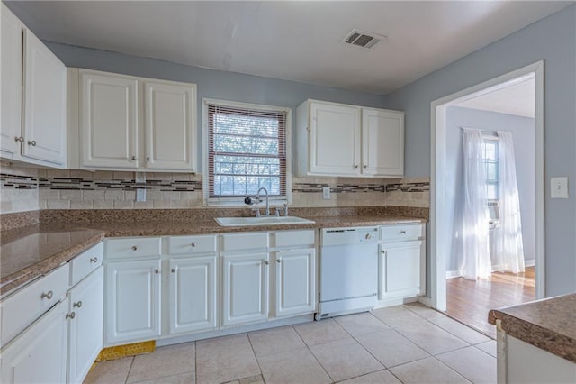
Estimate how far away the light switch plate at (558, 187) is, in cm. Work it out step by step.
Edge pixels: (559, 177), (559, 198)
True size: about 14.5 cm
Size in the image = 198 - 177 = 21 px
Focal length: about 270 px
Depth = focal length * true size / size in the image = 270 * 14.5 / 21 = 186.4 cm
